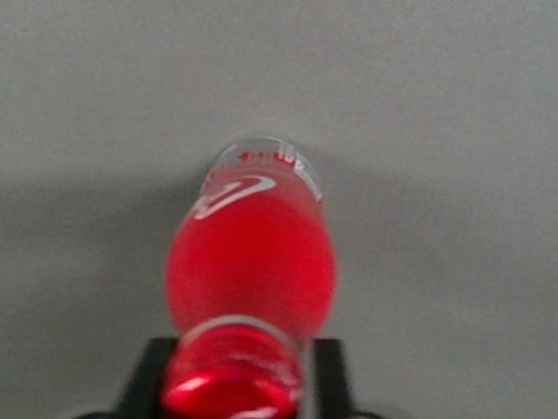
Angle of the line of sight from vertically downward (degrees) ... 15
